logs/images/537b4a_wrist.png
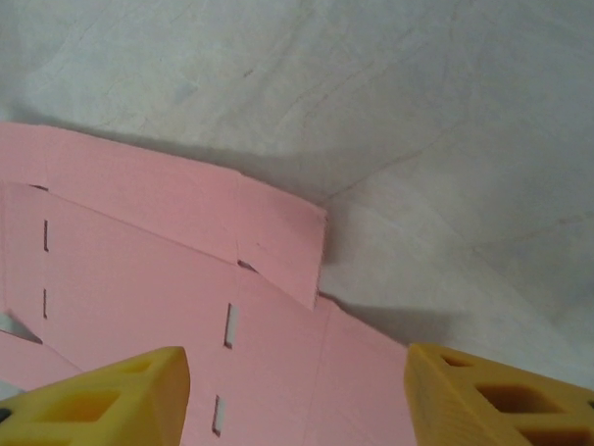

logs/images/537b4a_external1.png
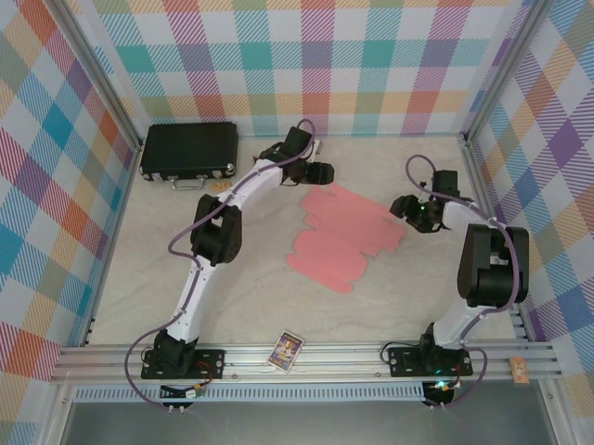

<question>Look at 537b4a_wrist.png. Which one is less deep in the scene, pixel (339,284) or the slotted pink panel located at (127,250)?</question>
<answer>Pixel (339,284).</answer>
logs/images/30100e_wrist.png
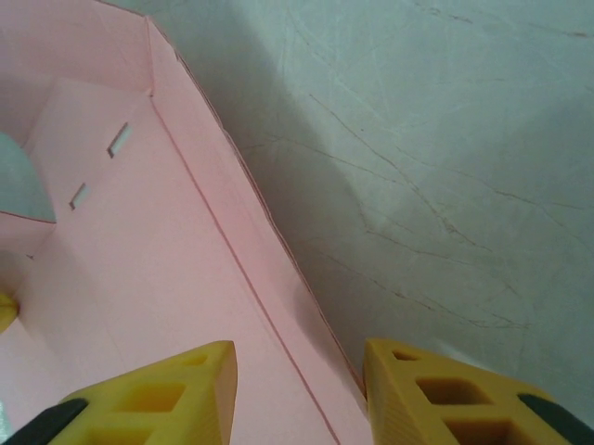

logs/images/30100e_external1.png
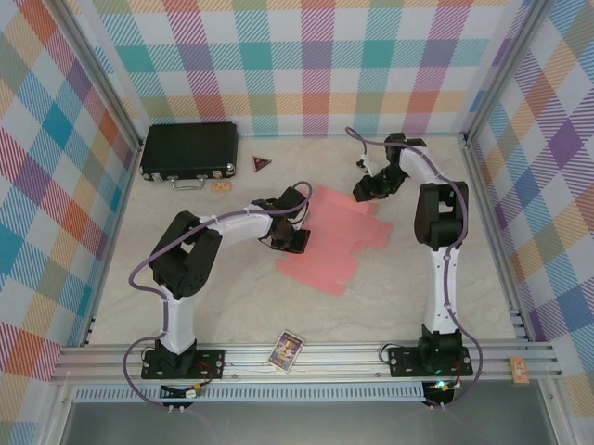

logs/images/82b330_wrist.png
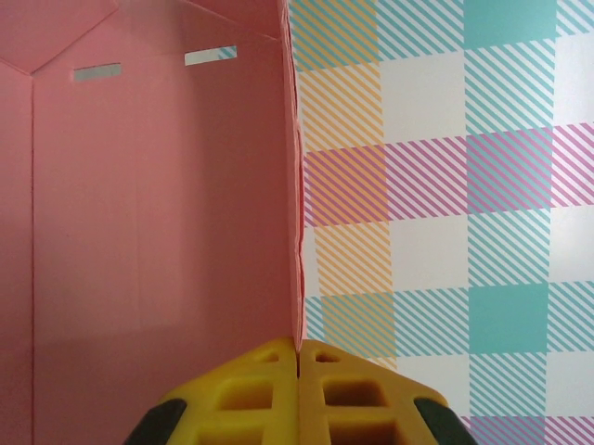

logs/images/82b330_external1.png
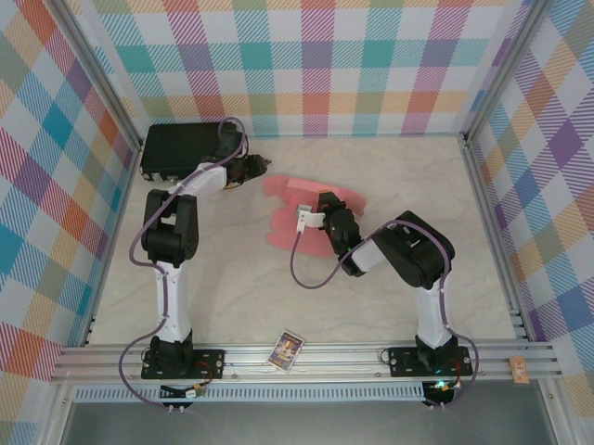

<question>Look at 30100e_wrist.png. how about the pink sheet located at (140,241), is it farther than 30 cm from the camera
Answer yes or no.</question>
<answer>No.</answer>
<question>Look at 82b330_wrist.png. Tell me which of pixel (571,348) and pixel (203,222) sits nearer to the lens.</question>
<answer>Pixel (203,222).</answer>
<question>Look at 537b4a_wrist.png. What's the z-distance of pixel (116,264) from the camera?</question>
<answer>19.9 cm.</answer>
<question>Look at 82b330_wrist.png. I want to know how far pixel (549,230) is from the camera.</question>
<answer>39.3 cm.</answer>
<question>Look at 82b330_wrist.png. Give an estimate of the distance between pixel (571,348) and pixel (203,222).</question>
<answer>47.1 cm.</answer>
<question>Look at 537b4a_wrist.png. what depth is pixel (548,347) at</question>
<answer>10.6 cm.</answer>
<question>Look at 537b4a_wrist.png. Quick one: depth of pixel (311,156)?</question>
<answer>13.6 cm.</answer>
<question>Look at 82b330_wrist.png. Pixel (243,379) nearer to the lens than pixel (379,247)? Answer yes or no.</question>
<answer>Yes.</answer>
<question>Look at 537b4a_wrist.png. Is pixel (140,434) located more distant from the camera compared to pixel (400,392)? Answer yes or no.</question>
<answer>No.</answer>
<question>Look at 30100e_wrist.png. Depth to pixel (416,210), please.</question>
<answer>9.6 cm.</answer>
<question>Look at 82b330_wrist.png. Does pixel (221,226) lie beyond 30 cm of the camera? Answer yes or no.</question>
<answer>No.</answer>
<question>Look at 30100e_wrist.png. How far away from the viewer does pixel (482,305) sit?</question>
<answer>9.1 cm.</answer>
